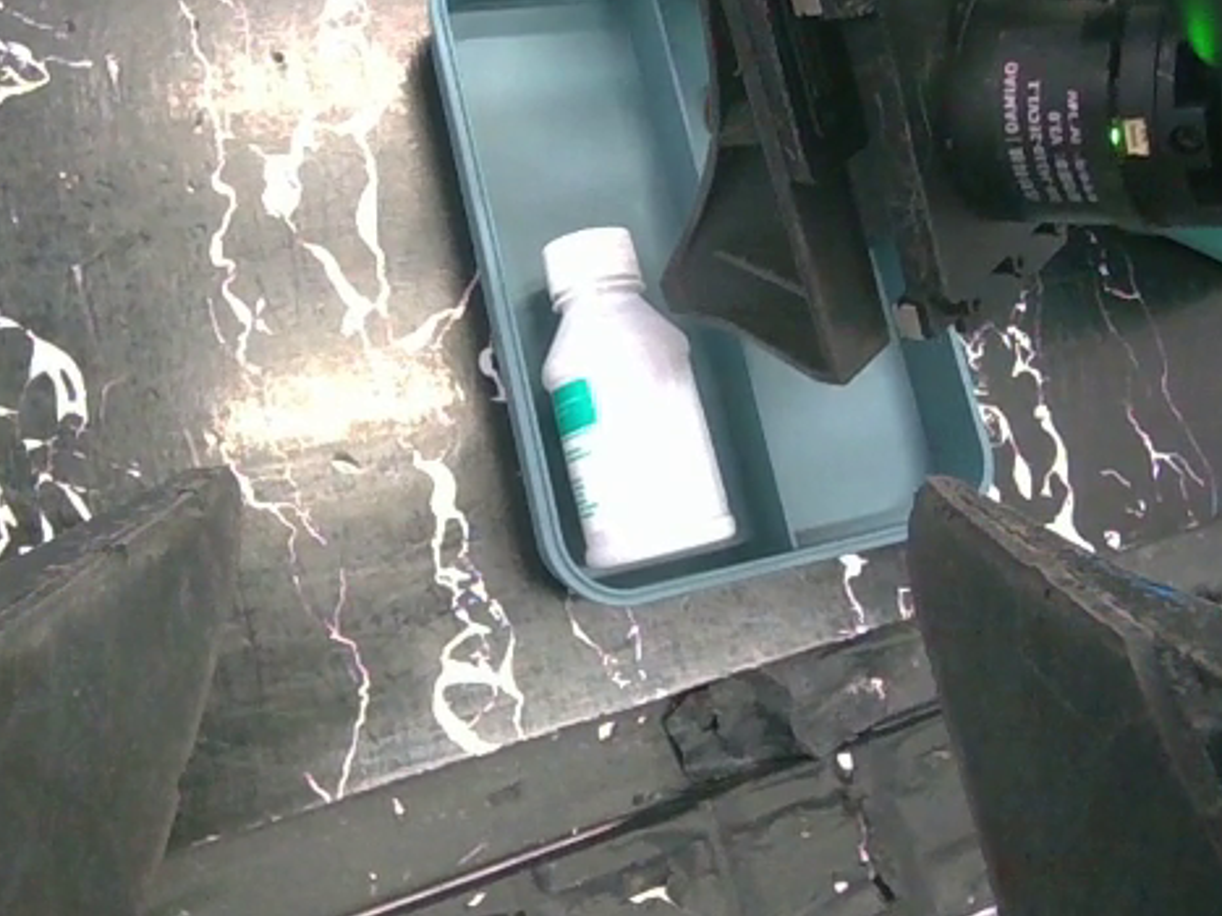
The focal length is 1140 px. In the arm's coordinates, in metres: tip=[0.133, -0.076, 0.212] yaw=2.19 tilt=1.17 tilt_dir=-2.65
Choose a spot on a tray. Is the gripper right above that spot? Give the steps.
Tray: at (611, 69)
Where the gripper would land: (381, 602)
Offset right in the image ≈ 0.071 m
Offset up in the image ≈ 0.186 m
Image right, in the arm's axes = (cos(yaw), sin(yaw)) = (cos(2.19), sin(2.19)) = (-0.580, 0.814)
Image up, in the arm's axes = (-sin(yaw), cos(yaw)) = (-0.814, -0.580)
Move = offset right × image right + offset up × image up = 0.071 × (-0.580, 0.814) + 0.186 × (-0.814, -0.580) = (-0.193, -0.050) m
Target = tip + move = (0.133, -0.076) + (-0.193, -0.050) = (-0.060, -0.126) m
Distance to move = √((-0.193)² + (-0.050)²) = 0.199 m
Lined up (within 0.02 m)? 0.199 ≥ 0.02, so no
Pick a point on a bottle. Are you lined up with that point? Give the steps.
Bottle: at (631, 417)
Where the gripper would land: (381, 602)
Offset right in the image ≈ 0.065 m
Offset up in the image ≈ 0.052 m
Image right, in the arm's axes = (cos(yaw), sin(yaw)) = (cos(2.19), sin(2.19)) = (-0.580, 0.814)
Image up, in the arm's axes = (-sin(yaw), cos(yaw)) = (-0.814, -0.580)
Move = offset right × image right + offset up × image up = 0.065 × (-0.580, 0.814) + 0.052 × (-0.814, -0.580) = (-0.080, 0.023) m
Target = tip + move = (0.133, -0.076) + (-0.080, 0.023) = (0.053, -0.053) m
Distance to move = √((-0.080)² + 0.023²) = 0.083 m
Lined up (within 0.02 m)? 0.083 ≥ 0.02, so no
